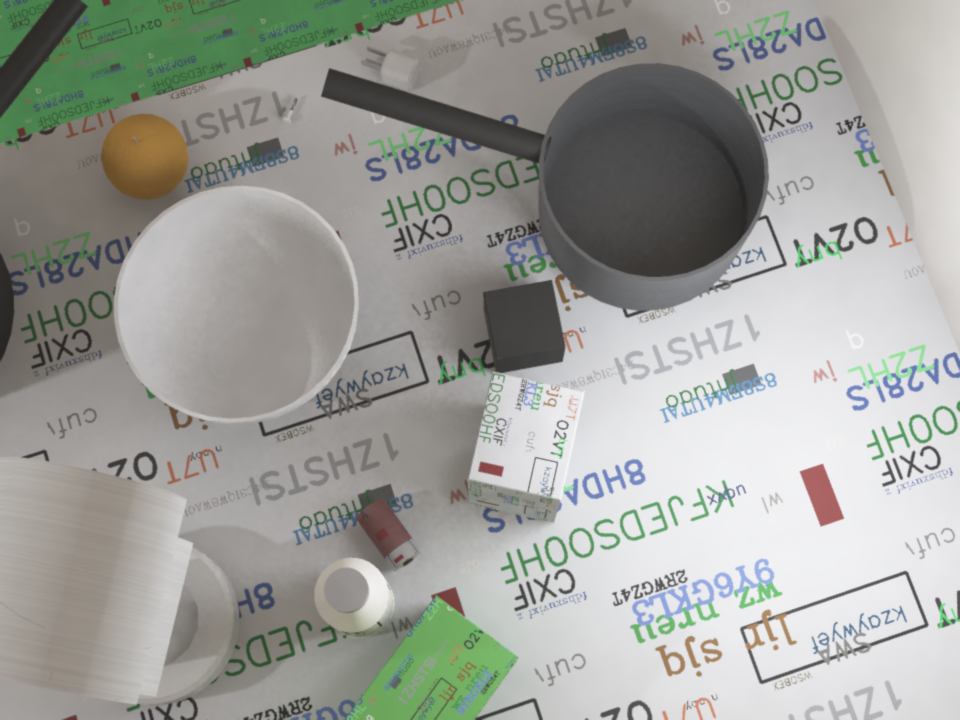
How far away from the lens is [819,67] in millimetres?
1311

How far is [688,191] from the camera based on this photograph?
1283mm

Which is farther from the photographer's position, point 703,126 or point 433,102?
point 703,126

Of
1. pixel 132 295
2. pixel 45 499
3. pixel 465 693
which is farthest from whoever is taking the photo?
pixel 132 295

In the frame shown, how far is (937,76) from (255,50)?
1166 mm

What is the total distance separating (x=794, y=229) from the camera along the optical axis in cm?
128.0

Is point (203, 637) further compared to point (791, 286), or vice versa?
point (791, 286)

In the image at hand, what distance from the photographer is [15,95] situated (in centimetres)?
118.1

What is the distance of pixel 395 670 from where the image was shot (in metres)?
1.137

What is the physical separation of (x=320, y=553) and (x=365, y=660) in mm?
87

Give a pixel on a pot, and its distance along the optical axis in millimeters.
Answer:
(621,176), 1286 millimeters

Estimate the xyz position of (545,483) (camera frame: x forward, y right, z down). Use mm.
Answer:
(1110, 45, 85)

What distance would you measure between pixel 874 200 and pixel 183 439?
1.890 ft

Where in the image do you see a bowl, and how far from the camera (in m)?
(236,305), 1.264 m

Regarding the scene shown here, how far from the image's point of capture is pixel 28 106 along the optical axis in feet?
6.834

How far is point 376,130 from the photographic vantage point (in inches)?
51.21

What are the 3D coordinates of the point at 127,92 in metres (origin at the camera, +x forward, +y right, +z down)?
(2.086, -0.456, -0.346)

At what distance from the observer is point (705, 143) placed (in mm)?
1292

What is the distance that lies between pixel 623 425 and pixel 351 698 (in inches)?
11.49
